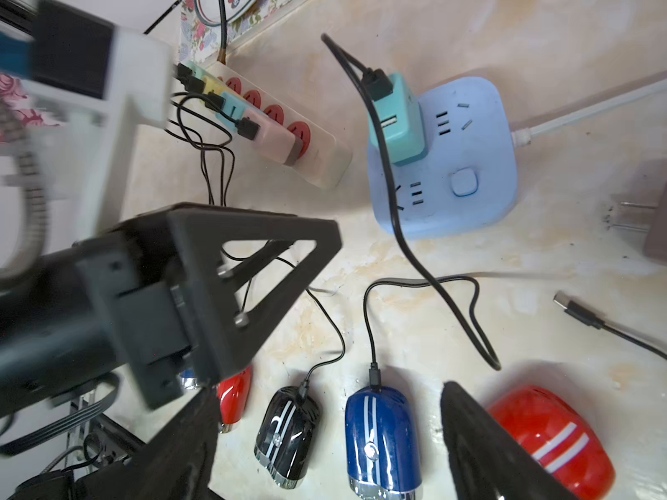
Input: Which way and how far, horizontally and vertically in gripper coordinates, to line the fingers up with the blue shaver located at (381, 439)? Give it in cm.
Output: Move the gripper 3.6 centimetres to the right and 12.2 centimetres down.
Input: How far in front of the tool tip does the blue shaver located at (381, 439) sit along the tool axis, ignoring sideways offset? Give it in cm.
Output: The blue shaver located at (381, 439): 6.0 centimetres.
